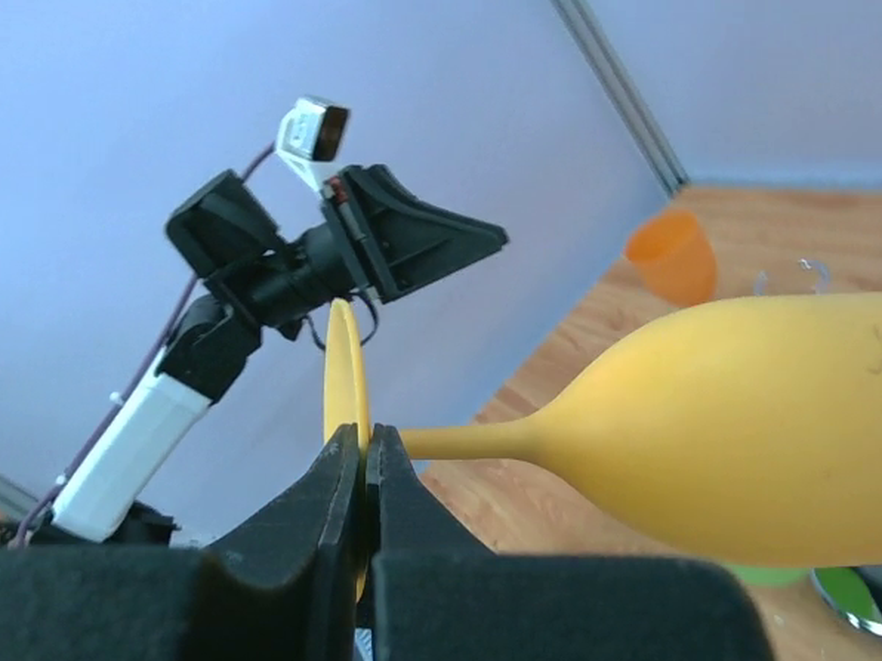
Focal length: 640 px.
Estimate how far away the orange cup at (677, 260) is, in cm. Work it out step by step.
Physical span ≈ 7.5 cm
Endpoints: (645, 283), (707, 241)
Span in pixels = sqrt((707 - 645)^2 + (283 - 241)^2) = 75 px
Depth = focal length * physical span / span in pixels = 640 * 7.5 / 75 = 64.0 cm
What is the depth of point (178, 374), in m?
0.51
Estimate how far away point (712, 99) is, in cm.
87.8
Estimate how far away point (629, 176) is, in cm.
103.5
